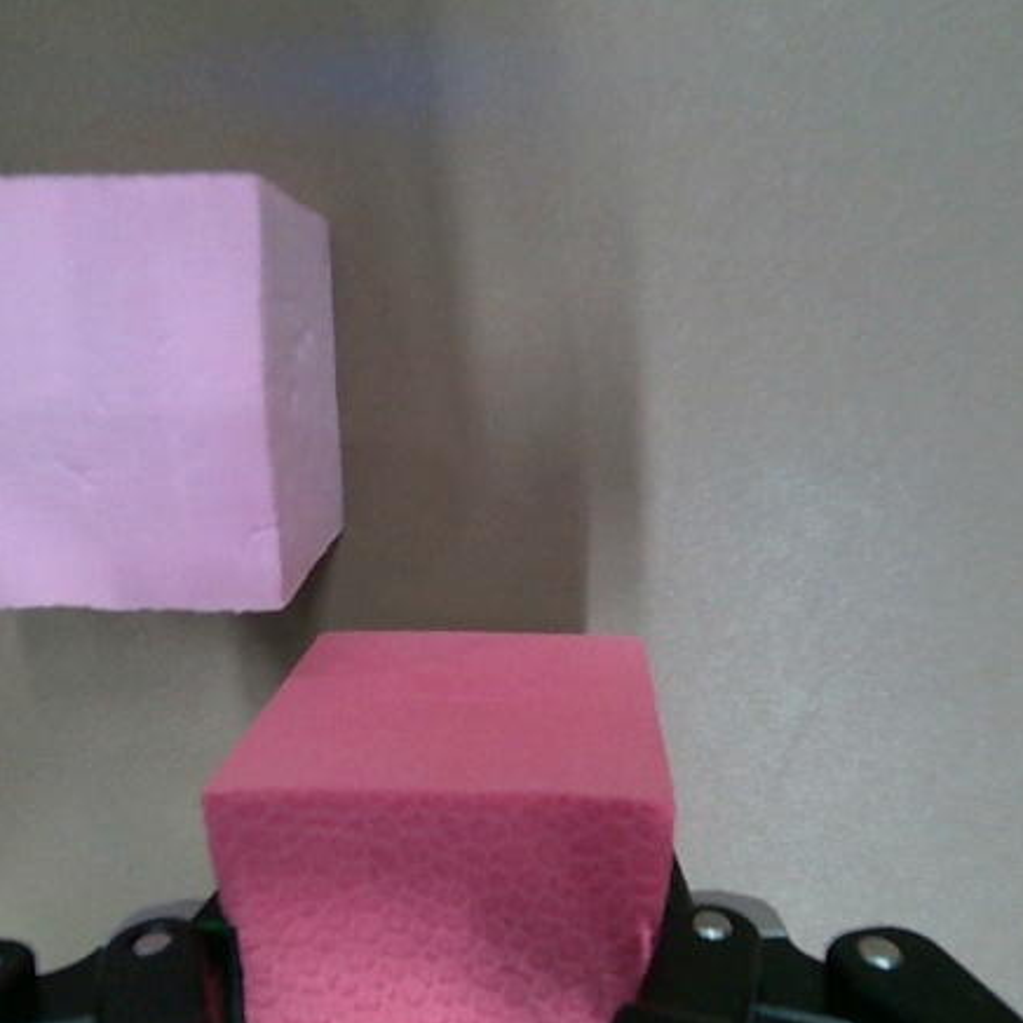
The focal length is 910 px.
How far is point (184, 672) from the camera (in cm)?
20.2
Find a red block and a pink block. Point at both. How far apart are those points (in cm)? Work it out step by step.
Red block: at (444, 848), depth ~ 11.5 cm
Pink block: at (78, 388), depth ~ 13.1 cm
Difference across the image ~ 8.2 cm
Depth difference = 13.1 - 11.5 = 1.6 cm
Total distance = sqrt(difference across the image**2 + depth difference**2) = sqrt(8.2**2 + 1.6**2) = 8.4 cm
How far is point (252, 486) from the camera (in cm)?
13.4
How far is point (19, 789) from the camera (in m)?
0.21
